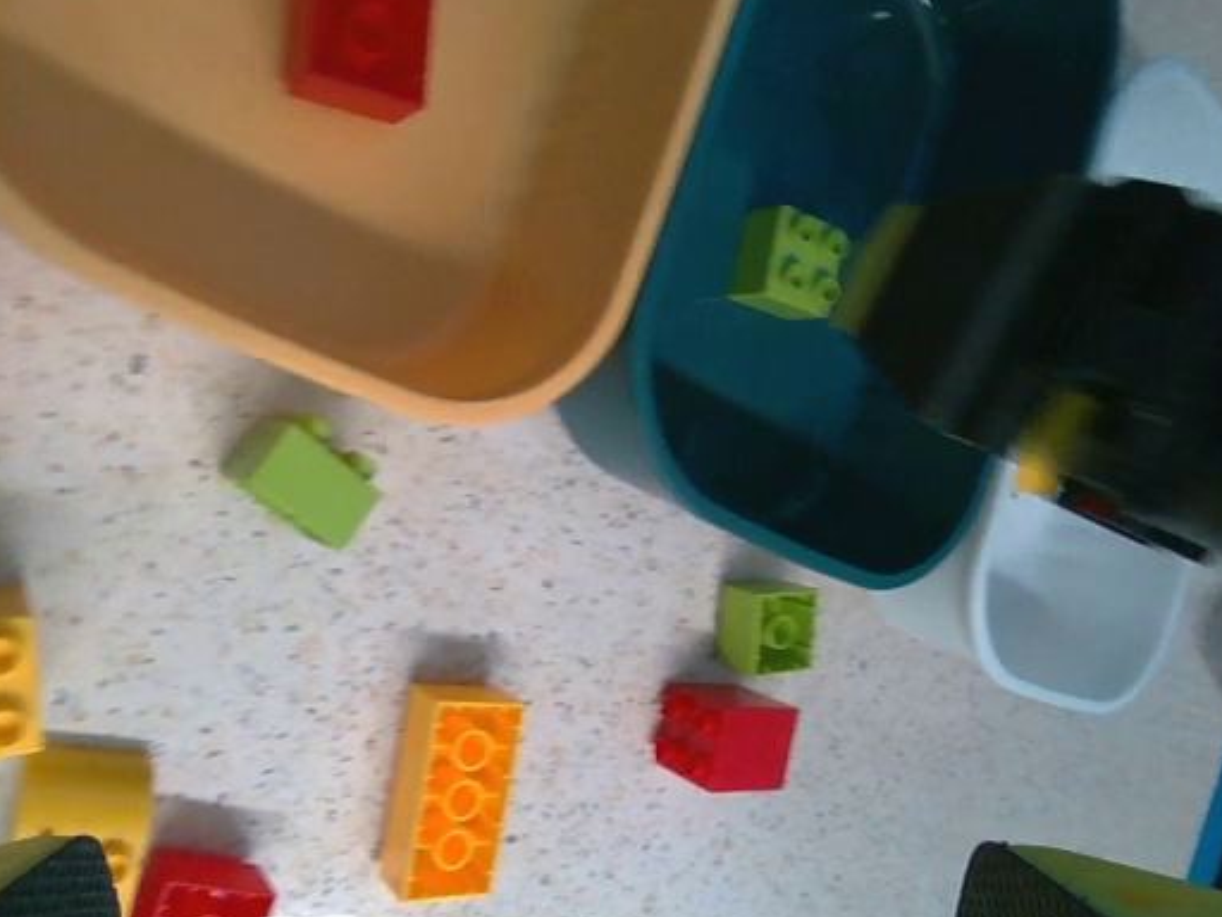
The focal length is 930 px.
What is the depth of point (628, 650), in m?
0.34
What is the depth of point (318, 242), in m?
0.26
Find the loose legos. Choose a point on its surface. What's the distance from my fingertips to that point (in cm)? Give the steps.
Where the fingertips would meet: pixel (535, 889), depth: about 9.3 cm
Loose legos: pixel (729, 736), depth: about 32.7 cm
Ahead = object depth - fingertip depth = 32.7 - 9.3 = 23.4 cm
Right of the fingertips: about 7.1 cm
Down from the fingertips: about 3.2 cm
Straight-line distance = sqrt(ahead^2 + right^2 + down^2) = sqrt(23.4^2 + 7.1^2 + 3.2^2) = 24.7 cm
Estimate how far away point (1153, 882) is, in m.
0.08
